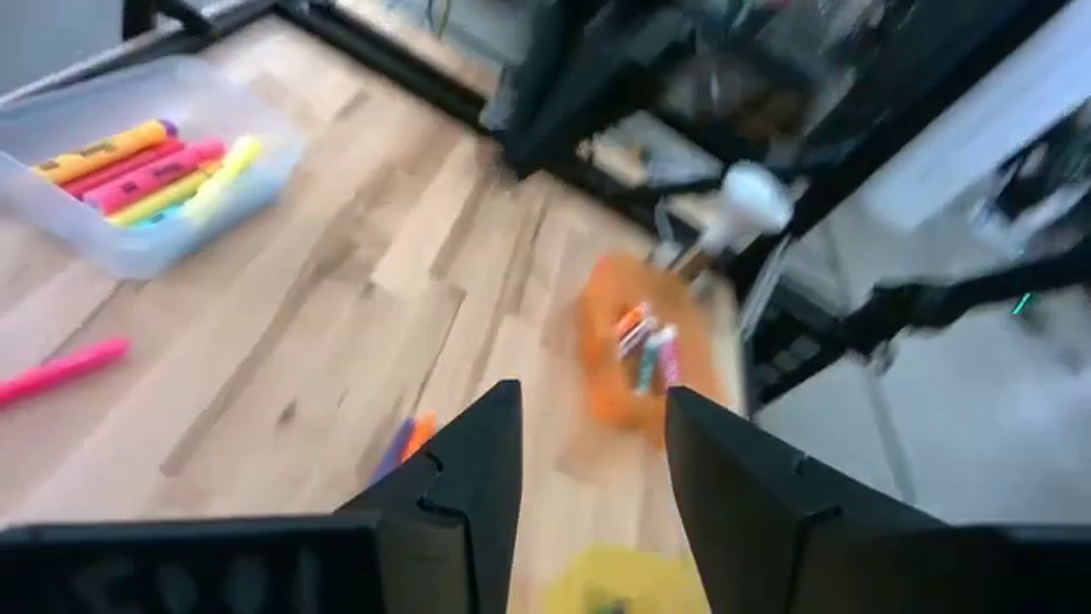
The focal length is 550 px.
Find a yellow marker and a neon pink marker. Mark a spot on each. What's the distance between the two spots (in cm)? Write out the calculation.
Yellow marker: pixel (244, 152), depth ≈ 45.4 cm
Neon pink marker: pixel (115, 195), depth ≈ 37.7 cm
Offset in the image plane ≈ 7.0 cm
Depth offset = 45.4 − 37.7 = 7.7 cm
Total distance = √(offset in the image plane² + depth offset²) = √(7.0² + 7.7²) = 10.4 cm
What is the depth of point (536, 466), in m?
0.466
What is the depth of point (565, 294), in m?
0.609
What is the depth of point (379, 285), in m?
0.484
